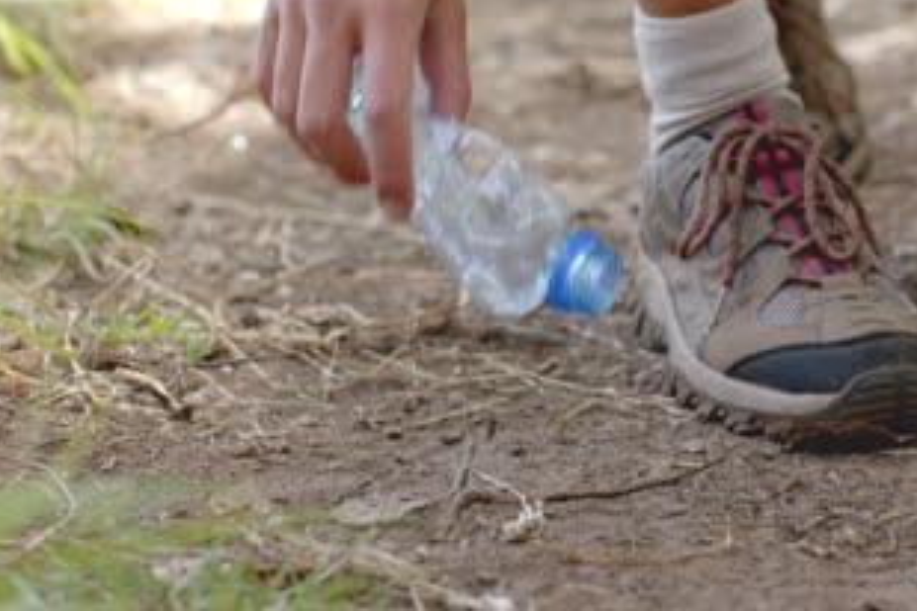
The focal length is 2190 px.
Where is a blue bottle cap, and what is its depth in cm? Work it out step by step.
Pixel: (586, 277)
Edges: (577, 312), (595, 235)
Size in pixels = sqrt((595 - 577)**2 + (312 - 235)**2) = 79 px
True size ~ 3.2 cm
Distance from the camera = focal length * true size / size in pixels = 2190 * 3.2 / 79 = 88.7 cm
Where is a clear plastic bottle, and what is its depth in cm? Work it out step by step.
Pixel: (500, 220)
Edges: (354, 81), (603, 312)
Size in pixels = sqrt((603 - 354)**2 + (312 - 81)**2) = 340 px
True size ~ 14.8 cm
Distance from the camera = focal length * true size / size in pixels = 2190 * 14.8 / 340 = 95.3 cm
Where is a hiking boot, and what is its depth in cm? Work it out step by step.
Pixel: (779, 289)
Edges: (681, 140), (882, 440)
Size in pixels = sqrt((882 - 681)**2 + (440 - 140)**2) = 361 px
True size ~ 13.8 cm
Distance from the camera = focal length * true size / size in pixels = 2190 * 13.8 / 361 = 83.7 cm
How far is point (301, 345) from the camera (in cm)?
88.3
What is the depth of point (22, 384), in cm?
79.8
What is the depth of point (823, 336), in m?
0.806
